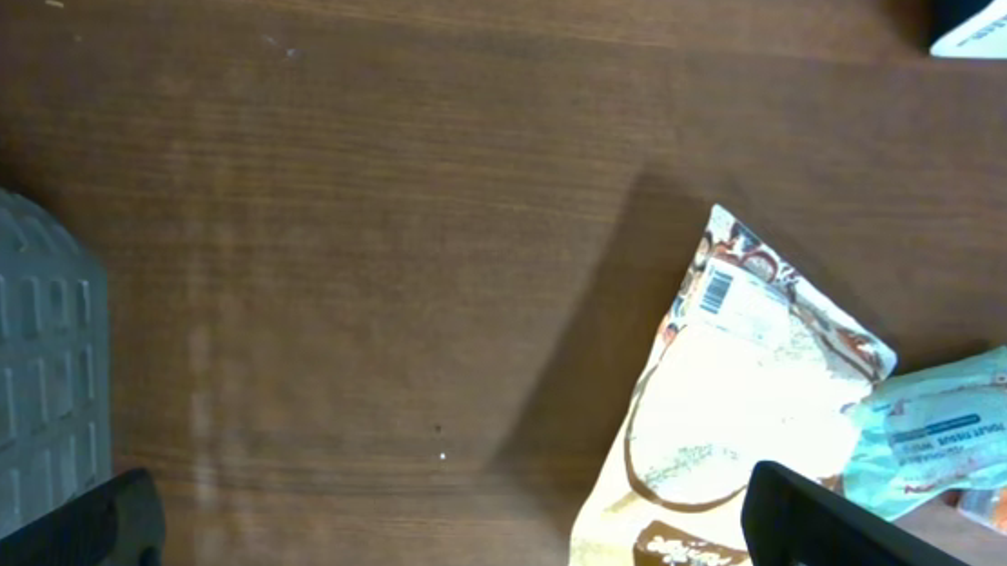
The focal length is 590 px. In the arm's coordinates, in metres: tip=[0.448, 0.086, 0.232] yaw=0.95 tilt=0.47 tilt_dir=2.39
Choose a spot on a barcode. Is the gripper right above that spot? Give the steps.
Barcode: at (713, 289)
Where the gripper would land: (426, 351)
Gap right in the image ~ 0.155 m
Gap up in the image ~ 0.038 m
Image right, in the arm's axes = (cos(yaw), sin(yaw)) = (cos(0.95), sin(0.95)) = (0.582, 0.813)
Image up, in the arm's axes = (-sin(yaw), cos(yaw)) = (-0.813, 0.582)
Move = gap right * image right + gap up * image up = 0.155 * (0.582, 0.813) + 0.038 * (-0.813, 0.582) = (0.059, 0.148) m
New position = tip + move = (0.448, 0.086) + (0.059, 0.148) = (0.507, 0.234) m
Length of the move = sqrt(0.059**2 + 0.148**2) = 0.159 m
Lined up (within 0.02 m)? 0.159 >= 0.02, so no
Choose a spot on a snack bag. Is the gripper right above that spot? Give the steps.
Snack bag: at (746, 414)
Where the gripper would land: (426, 351)
Gap right in the image ~ 0.174 m
Gap up in the image ~ -0.030 m
Image right, in the arm's axes = (cos(yaw), sin(yaw)) = (cos(0.95), sin(0.95)) = (0.582, 0.813)
Image up, in the arm's axes = (-sin(yaw), cos(yaw)) = (-0.813, 0.582)
Move = gap right * image right + gap up * image up = 0.174 * (0.582, 0.813) + (-0.030) * (-0.813, 0.582) = (0.126, 0.124) m
New position = tip + move = (0.448, 0.086) + (0.126, 0.124) = (0.574, 0.210) m
Length of the move = sqrt(0.126**2 + 0.124**2) = 0.177 m
Lined up (within 0.02 m)? 0.177 >= 0.02, so no
